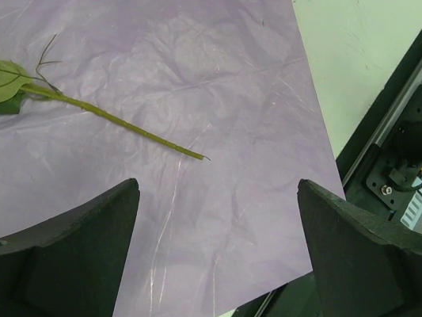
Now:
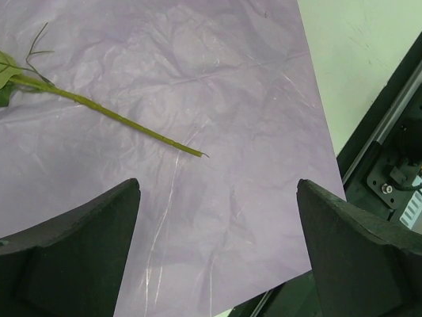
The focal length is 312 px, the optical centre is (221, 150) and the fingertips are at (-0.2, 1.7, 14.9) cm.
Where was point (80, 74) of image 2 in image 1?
[86, 82]
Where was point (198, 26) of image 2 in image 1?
[198, 35]
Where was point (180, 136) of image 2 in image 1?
[182, 140]
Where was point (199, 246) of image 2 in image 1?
[201, 247]
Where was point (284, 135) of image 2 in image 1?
[283, 138]
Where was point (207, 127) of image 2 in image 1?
[208, 131]
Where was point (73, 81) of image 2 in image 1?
[80, 89]
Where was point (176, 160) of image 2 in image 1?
[178, 163]
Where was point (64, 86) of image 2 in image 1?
[71, 94]
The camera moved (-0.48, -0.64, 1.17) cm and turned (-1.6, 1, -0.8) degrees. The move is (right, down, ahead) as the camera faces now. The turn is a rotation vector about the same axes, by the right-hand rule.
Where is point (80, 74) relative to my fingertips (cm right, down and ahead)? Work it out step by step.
Match in image 1: (86, 82)
Lens distortion: small
With the camera's turn undone = (86, 82) rotated by (1.6, -1, 0.8) degrees = (80, 70)
Disparity in y = 70 - 74 = -4 px, too small to triangulate
Depth ≈ 31.2 cm
Right of the camera ≈ -14.3 cm
Down from the camera ≈ -7.7 cm
Offset = (right, down, depth) - fingertips = (-14.3, -7.7, 31.2) - (-0.2, 1.7, 14.9) = (-14.1, -9.4, 16.3) cm
If I closed now, would that point be between the fingertips? no
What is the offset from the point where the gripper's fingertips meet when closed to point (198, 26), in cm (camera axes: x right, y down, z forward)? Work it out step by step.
Match in image 1: (198, 35)
Lens distortion: small
With the camera's turn undone = (198, 35) rotated by (1.6, -1, 0.8) degrees = (194, 24)
Disparity in x = 194 - 198 = -4 px, too small to triangulate
Depth ≈ 35.1 cm
Right of the camera = (x - centre x) · depth / focal length = (198 - 221) · 35.1 / 312 = -2.6 cm
Down from the camera = (y - centre y) · depth / focal length = (26 - 150) · 35.1 / 312 = -14.0 cm
Offset = (right, down, depth) - fingertips = (-2.6, -14.0, 35.1) - (-0.2, 1.7, 14.9) = (-2.4, -15.7, 20.2) cm
If I closed now, would that point be between the fingertips? no
